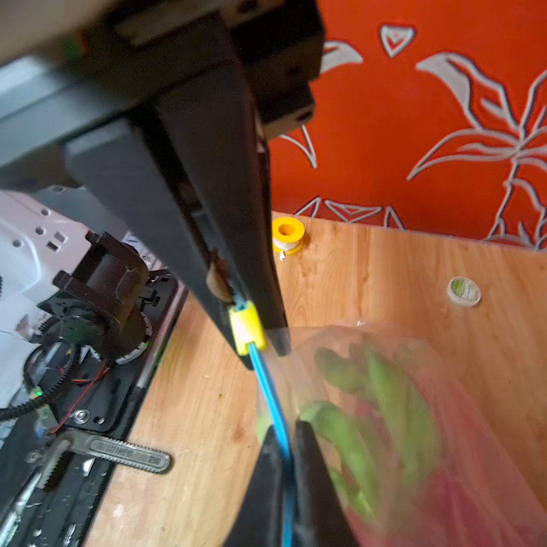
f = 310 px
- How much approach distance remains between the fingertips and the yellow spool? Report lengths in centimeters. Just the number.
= 42.6
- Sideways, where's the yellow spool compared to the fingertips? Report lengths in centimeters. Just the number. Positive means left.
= 0.7
